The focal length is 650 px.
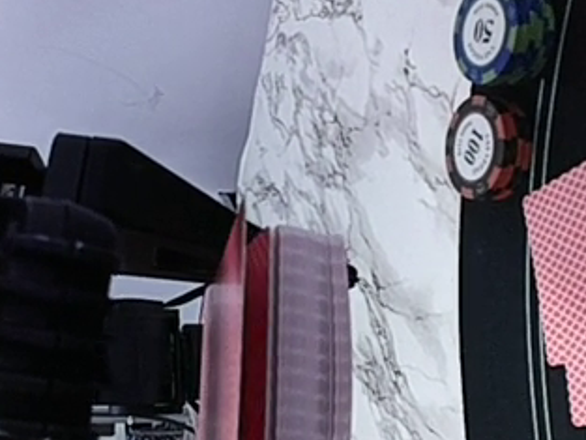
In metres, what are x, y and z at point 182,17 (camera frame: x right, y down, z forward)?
(-0.102, -0.191, 0.582)

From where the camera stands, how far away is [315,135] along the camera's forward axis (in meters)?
0.438

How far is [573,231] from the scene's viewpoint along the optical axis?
20.7cm

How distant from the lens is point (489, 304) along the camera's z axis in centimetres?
25.2

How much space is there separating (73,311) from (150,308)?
426 mm

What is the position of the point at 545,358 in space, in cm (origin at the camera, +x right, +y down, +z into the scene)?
(9.2, 5.0, 21.8)

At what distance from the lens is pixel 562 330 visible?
210 mm

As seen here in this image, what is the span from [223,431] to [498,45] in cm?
16.1

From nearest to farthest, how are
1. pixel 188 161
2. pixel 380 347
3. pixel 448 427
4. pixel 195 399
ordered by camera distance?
pixel 448 427 → pixel 380 347 → pixel 195 399 → pixel 188 161

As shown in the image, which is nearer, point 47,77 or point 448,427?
point 448,427

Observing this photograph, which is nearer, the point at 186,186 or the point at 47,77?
the point at 186,186

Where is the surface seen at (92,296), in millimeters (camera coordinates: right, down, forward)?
(-22, 9, 69)

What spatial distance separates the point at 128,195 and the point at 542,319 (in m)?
0.154

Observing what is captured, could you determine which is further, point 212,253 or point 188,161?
point 188,161

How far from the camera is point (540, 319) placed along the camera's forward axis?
0.223m

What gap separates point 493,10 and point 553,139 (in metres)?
0.051

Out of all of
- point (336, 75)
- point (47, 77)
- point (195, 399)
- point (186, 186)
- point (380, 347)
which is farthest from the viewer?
point (47, 77)

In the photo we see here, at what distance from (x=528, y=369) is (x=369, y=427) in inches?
5.58

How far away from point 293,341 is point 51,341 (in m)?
0.065

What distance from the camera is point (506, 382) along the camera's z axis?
237mm

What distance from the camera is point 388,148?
34.3cm

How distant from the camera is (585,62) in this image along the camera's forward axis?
202 millimetres

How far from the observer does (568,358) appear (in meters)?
0.206
